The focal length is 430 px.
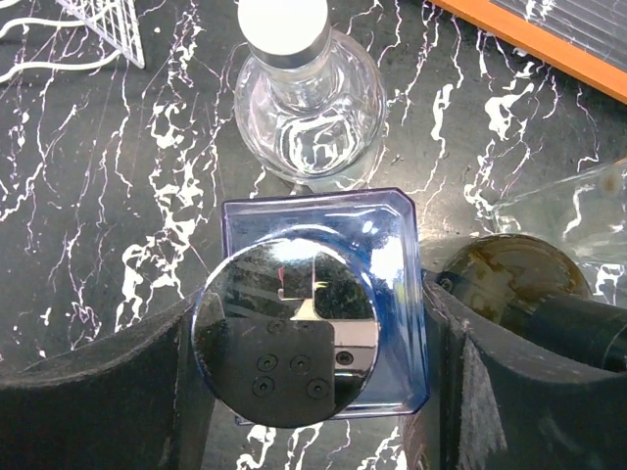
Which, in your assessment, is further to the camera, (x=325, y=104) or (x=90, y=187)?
(x=90, y=187)

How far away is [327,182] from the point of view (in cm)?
27.8

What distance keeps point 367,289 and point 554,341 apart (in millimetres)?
66

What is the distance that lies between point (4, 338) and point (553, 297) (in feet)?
1.512

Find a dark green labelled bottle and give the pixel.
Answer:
(517, 279)

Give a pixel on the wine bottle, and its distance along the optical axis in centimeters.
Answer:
[390,235], 11.4 centimeters

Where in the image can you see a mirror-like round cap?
(287,333)

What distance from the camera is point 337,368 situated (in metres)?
0.094

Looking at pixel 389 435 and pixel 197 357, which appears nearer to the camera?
pixel 197 357

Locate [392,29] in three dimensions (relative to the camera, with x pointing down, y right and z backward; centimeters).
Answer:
(-18.8, 7.3, -38.4)

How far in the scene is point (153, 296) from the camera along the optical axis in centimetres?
39.8

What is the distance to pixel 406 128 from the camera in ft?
1.249

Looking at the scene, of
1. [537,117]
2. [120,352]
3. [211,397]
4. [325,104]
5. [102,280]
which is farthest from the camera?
[102,280]

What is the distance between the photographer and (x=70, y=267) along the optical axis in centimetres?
40.6

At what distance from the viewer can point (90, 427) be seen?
65mm

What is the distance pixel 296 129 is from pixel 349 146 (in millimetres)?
31

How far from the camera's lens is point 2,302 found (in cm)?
41.1

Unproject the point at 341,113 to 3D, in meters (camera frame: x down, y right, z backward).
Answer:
(-0.065, 0.015, -0.228)

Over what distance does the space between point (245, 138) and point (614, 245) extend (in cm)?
21.9

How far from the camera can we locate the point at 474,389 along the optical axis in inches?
3.20
